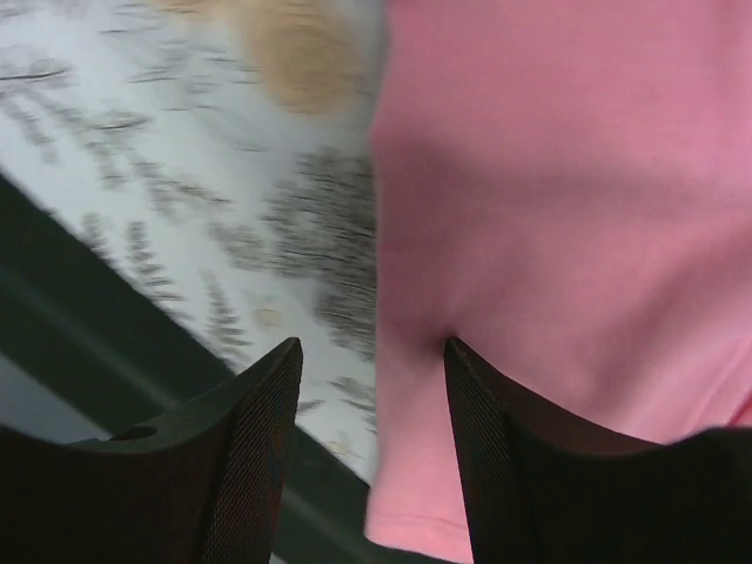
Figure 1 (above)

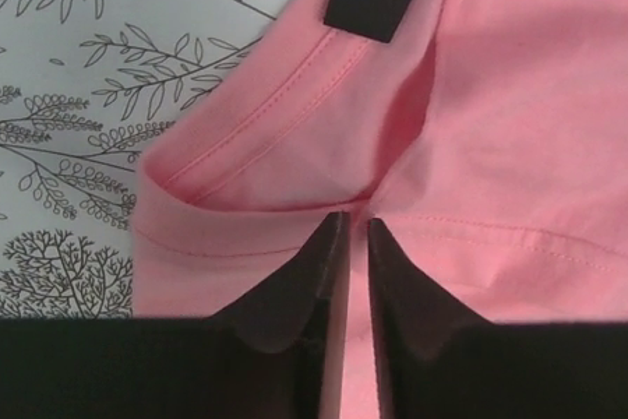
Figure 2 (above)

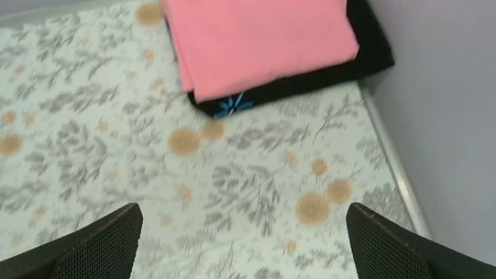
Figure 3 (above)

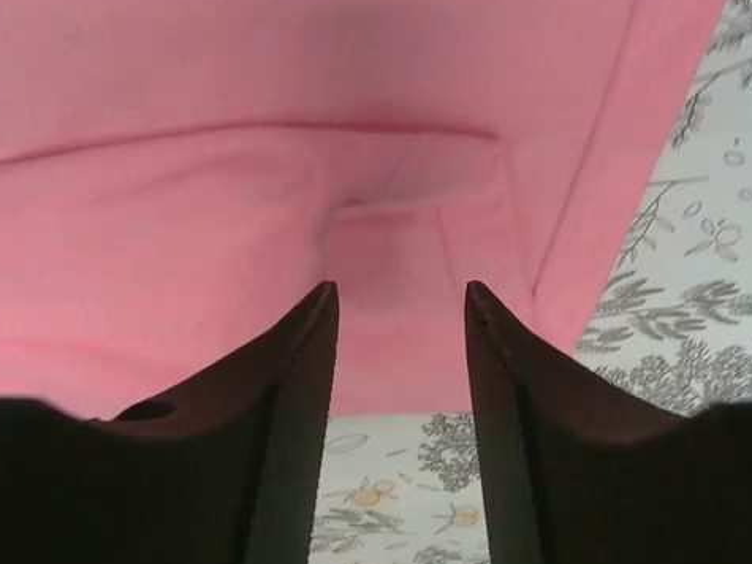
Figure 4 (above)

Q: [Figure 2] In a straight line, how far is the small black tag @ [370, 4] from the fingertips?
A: Around 2.3 inches
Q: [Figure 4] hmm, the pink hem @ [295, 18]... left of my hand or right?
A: Left
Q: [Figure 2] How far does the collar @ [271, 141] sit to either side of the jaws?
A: Left 0.9 inches
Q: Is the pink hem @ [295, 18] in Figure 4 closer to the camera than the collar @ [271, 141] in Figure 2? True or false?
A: False
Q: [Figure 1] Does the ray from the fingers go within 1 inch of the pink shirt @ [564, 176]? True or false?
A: False
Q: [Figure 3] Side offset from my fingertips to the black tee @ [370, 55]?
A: Right 6.3 inches
